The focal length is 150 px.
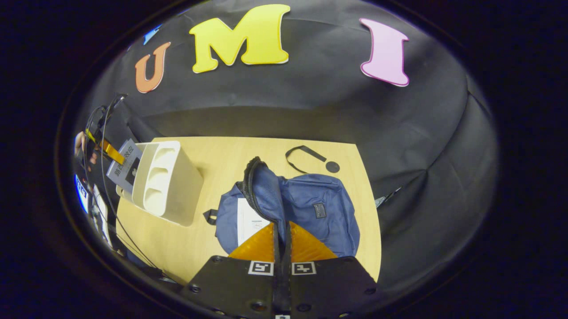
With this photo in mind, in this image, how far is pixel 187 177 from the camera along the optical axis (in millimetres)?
371

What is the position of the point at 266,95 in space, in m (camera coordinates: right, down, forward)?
(-0.052, -0.302, 0.431)

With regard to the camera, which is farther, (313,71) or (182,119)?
(182,119)

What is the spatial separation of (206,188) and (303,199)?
33.6 centimetres

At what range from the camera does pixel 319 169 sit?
1.728ft

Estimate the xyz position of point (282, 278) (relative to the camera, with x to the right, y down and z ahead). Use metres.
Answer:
(0.000, 0.067, 0.061)

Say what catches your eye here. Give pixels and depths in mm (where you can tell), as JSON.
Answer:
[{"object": "black strap", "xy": [313, 153], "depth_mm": 577}, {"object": "white book", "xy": [249, 219]}, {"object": "blue schoolbag", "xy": [319, 208], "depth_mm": 396}, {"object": "bookshelf", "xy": [166, 181], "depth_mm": 274}]

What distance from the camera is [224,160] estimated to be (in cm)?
55.5

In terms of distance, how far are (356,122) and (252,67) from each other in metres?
0.428

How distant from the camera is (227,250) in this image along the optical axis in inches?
11.96

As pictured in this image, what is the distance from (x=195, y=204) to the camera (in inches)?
16.25

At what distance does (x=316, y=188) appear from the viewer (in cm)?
43.7

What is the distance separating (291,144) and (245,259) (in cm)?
57.9

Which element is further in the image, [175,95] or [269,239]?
[175,95]

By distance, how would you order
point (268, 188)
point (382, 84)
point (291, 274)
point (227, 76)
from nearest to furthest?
point (291, 274), point (268, 188), point (382, 84), point (227, 76)

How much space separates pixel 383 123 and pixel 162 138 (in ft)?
3.933

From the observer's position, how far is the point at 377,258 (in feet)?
0.994

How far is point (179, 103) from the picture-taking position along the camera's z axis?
46.1cm
